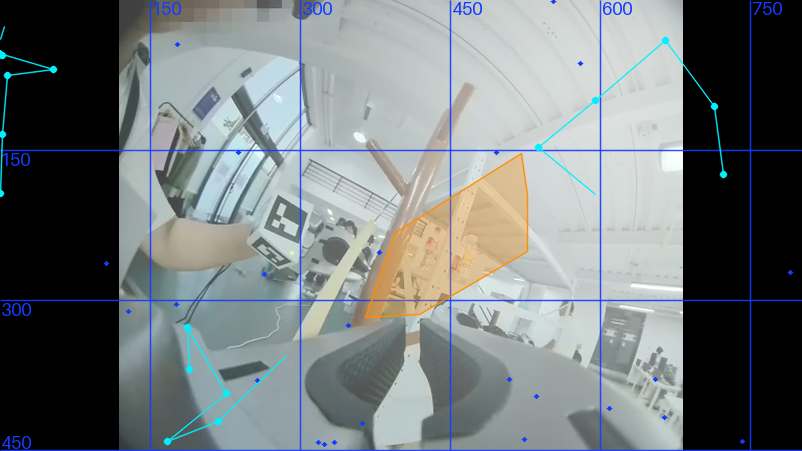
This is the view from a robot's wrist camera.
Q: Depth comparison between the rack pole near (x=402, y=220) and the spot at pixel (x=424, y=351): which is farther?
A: The rack pole near (x=402, y=220)
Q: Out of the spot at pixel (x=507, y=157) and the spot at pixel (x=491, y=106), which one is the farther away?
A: The spot at pixel (x=507, y=157)
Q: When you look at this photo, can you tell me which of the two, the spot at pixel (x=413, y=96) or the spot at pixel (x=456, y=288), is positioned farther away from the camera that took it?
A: The spot at pixel (x=413, y=96)
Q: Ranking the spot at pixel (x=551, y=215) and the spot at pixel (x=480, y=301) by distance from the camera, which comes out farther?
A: The spot at pixel (x=551, y=215)
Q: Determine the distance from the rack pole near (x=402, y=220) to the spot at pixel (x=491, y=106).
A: About 1489 mm
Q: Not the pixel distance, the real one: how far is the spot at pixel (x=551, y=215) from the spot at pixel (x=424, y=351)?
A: About 2691 mm
